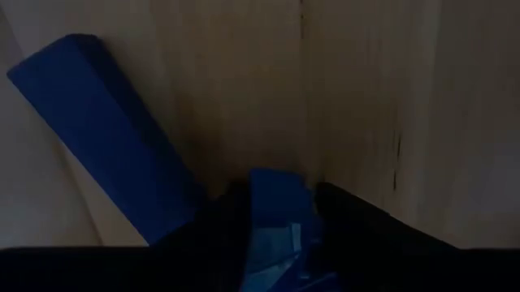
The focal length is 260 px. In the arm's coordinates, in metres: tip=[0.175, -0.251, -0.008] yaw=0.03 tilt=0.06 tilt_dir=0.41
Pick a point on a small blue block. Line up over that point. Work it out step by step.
Small blue block: pixel (276, 212)
Spot straight below the gripper: (286, 194)
Offset right in the image ~ -0.007 m
Offset up in the image ~ 0.006 m (as if seen from straight overhead; perspective puts the point's pixel below the landing spot)
Image right, in the arm's axes = (cos(yaw), sin(yaw)) = (cos(0.03), sin(0.03)) = (1.000, 0.030)
Image up, in the arm's axes = (-sin(yaw), cos(yaw)) = (-0.030, 1.000)
Move = offset right * image right + offset up * image up = -0.007 * (1.000, 0.030) + 0.006 * (-0.030, 1.000) = (-0.007, 0.006) m
Goal = tip + move = (0.175, -0.251) + (-0.007, 0.006) = (0.168, -0.245) m
Distance to move = sqrt((-0.007)**2 + 0.006**2) = 0.009 m
Already lined up (within 0.02 m)? 0.009 < 0.02, so yes
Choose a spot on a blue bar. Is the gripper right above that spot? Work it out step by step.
Blue bar: pixel (106, 133)
Spot straight below the gripper: (286, 194)
Offset right in the image ~ -0.058 m
Offset up in the image ~ 0.032 m
Image right, in the arm's axes = (cos(yaw), sin(yaw)) = (cos(0.03), sin(0.03)) = (1.000, 0.030)
Image up, in the arm's axes = (-sin(yaw), cos(yaw)) = (-0.030, 1.000)
Move = offset right * image right + offset up * image up = -0.058 * (1.000, 0.030) + 0.032 * (-0.030, 1.000) = (-0.059, 0.030) m
Goal = tip + move = (0.175, -0.251) + (-0.059, 0.030) = (0.116, -0.221) m
Distance to move = sqrt((-0.059)**2 + 0.030**2) = 0.066 m
Lined up (within 0.02 m)? 0.066 >= 0.02, so no
